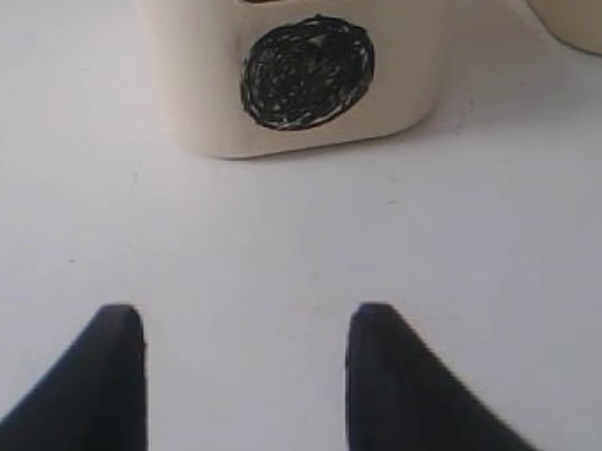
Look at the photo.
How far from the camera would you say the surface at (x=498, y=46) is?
It's about 596 millimeters away.
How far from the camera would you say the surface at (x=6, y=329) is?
It's about 401 millimeters away.
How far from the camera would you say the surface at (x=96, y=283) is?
It's about 425 millimeters away.
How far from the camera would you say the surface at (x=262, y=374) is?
It's about 377 millimeters away.
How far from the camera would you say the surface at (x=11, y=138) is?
It's about 528 millimeters away.
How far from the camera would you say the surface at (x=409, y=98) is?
It's about 497 millimeters away.
